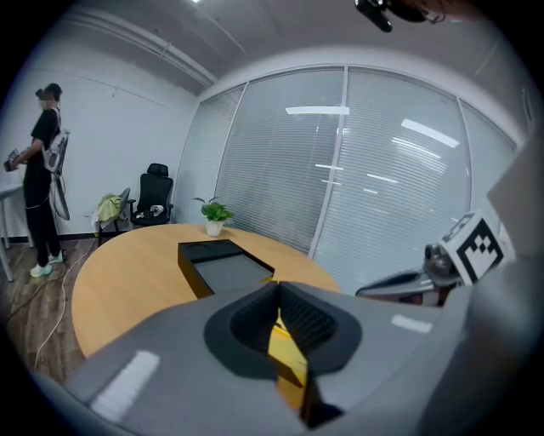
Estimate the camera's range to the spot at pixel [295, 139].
0.900 m
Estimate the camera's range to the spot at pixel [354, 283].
0.725 m
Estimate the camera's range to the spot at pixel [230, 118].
1.205 m
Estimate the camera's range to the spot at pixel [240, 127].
1.135 m
